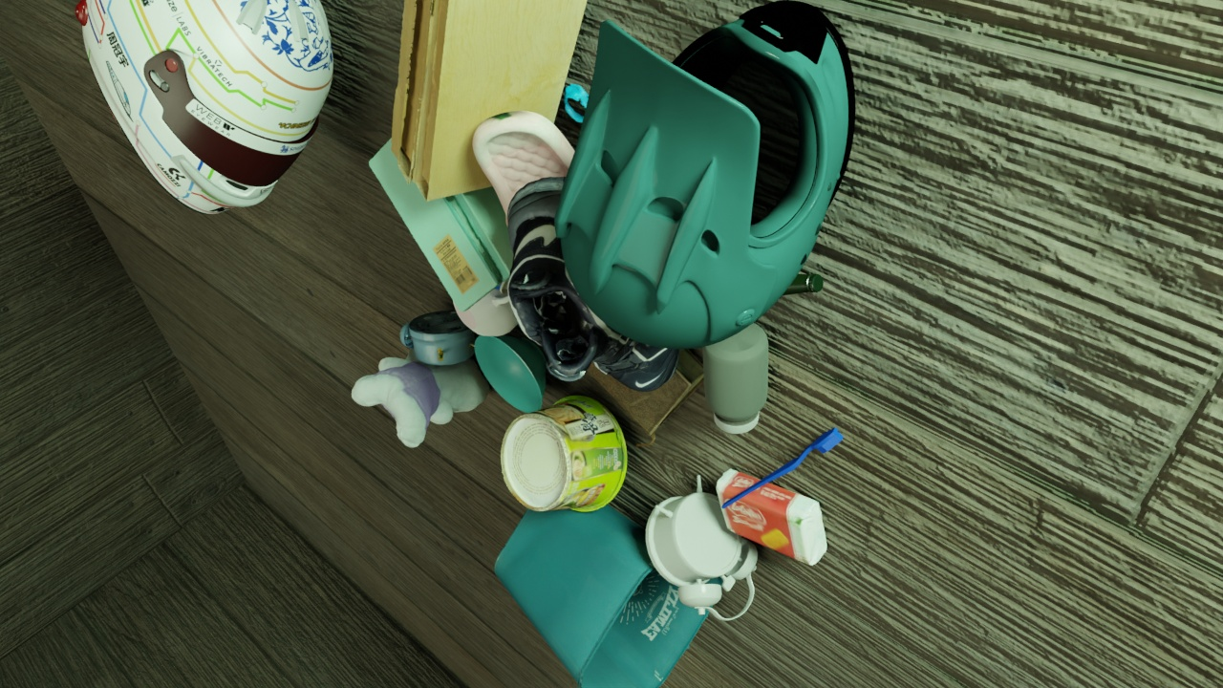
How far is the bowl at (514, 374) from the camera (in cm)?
112.8
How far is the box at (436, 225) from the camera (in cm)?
90.1
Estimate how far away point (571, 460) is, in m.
1.03
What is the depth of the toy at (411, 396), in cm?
121.8
